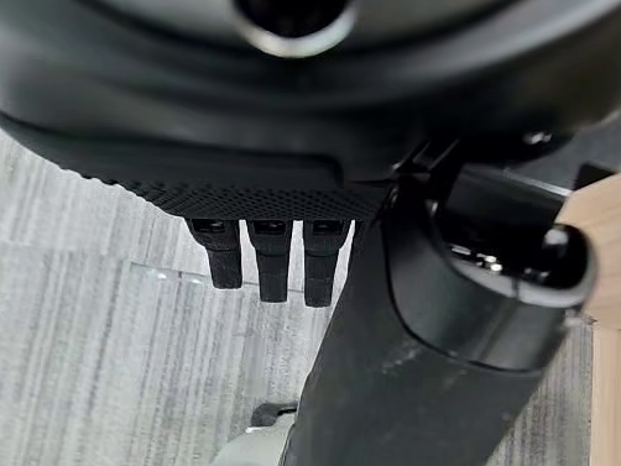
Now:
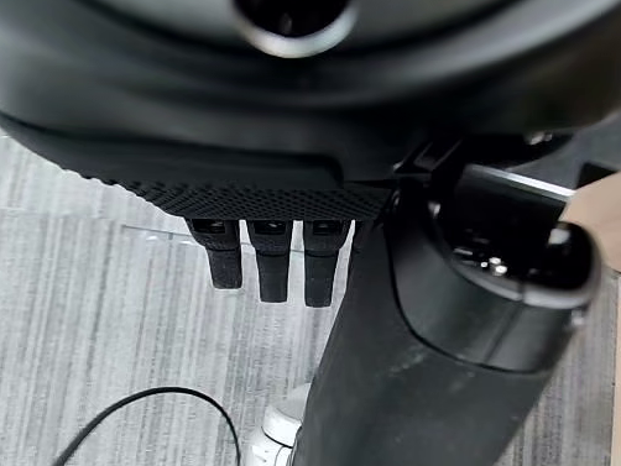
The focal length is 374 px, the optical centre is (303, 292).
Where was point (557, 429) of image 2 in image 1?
[541, 463]
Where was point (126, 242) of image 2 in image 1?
[135, 280]
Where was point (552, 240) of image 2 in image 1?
on the gripper
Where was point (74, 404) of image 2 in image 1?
[73, 445]
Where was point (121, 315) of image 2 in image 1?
[127, 353]
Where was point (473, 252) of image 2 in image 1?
on the gripper
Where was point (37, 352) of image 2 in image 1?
[35, 391]
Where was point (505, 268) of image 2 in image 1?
on the gripper
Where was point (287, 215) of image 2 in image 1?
on the gripper
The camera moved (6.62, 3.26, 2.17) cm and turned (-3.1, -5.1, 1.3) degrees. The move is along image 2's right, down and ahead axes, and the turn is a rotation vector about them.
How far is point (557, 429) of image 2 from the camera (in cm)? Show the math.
Match in image 1: (541, 463)
Lens distortion: small
Corrected for the turn = (541, 463) rotated by (3.1, 5.1, -1.3) degrees = (588, 443)
Parallax in x = 588 - 557 = 31 px
Pixels from centre = 588 - 303 = 285 px
Depth = (focal length * move right - pixels from centre * move ahead) / parallax = (374 * 6.62 - 285 * 2.17) / 31 = (2475.88 - 618.45) / 31 = 1857.43 / 31 = 59.9 cm
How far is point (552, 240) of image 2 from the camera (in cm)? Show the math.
Match in image 1: it moves with the camera, so can't triangulate
Depth ≈ 5.7 cm
